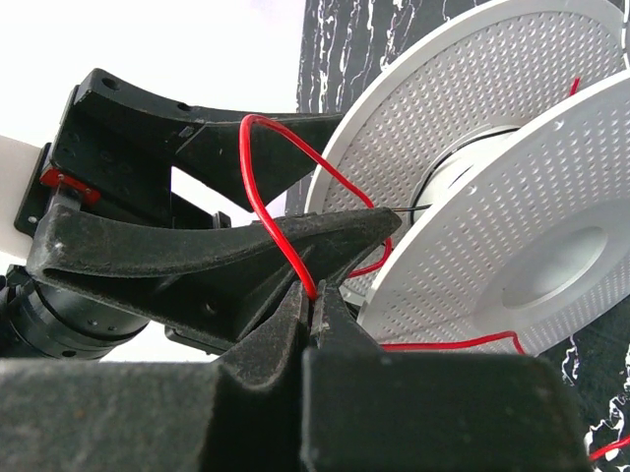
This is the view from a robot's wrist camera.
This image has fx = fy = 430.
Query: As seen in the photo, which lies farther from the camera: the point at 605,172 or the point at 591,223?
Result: That would be the point at 591,223.
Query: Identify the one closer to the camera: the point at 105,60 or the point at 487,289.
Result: Pretty sure it's the point at 487,289.
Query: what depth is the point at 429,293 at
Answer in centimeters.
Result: I'd estimate 15.9 cm.
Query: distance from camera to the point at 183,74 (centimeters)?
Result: I'd say 66.9 cm.
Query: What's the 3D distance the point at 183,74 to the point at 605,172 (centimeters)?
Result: They're about 65.1 cm apart.
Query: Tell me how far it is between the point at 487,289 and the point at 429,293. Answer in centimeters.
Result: Roughly 3.1 cm.
